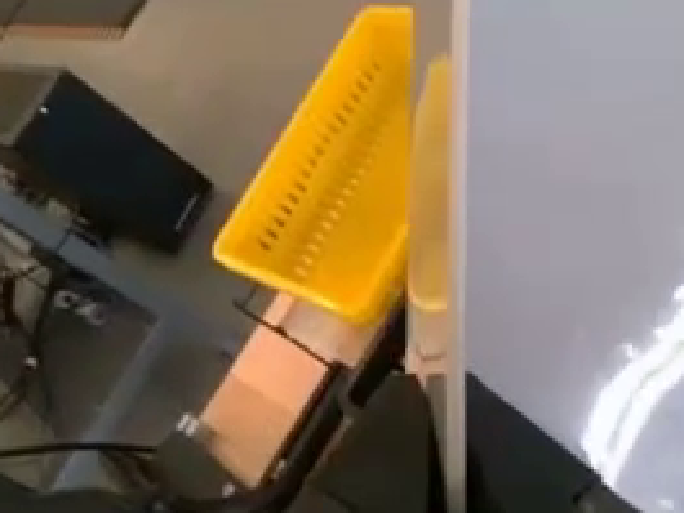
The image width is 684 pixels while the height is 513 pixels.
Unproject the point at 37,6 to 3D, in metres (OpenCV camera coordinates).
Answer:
(-1.402, -1.150, 3.849)

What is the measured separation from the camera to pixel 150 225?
7.276 feet

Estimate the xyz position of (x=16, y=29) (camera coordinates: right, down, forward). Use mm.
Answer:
(-1501, -1046, 3856)

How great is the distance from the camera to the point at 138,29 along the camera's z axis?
3238 millimetres

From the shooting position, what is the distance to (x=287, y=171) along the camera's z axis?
456 mm

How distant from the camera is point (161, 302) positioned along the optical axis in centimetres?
197.2

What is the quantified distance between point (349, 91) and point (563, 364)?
0.335 meters

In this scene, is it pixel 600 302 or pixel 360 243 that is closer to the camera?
pixel 600 302

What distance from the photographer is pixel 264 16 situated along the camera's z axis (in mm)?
2663

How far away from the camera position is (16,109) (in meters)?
2.080

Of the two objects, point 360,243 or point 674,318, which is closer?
point 674,318

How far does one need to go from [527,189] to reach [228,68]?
8.413 ft

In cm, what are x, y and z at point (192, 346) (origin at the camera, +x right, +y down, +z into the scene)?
(-36.7, 22.1, 204.6)

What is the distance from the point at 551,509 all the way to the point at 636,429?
9.4 centimetres

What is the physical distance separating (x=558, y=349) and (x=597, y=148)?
3.9 cm

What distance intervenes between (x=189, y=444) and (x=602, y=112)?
0.604 metres

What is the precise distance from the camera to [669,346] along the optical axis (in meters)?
0.155

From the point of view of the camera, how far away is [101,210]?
214.0 centimetres

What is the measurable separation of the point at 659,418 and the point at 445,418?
8.3 centimetres

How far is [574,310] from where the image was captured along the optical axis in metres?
0.154
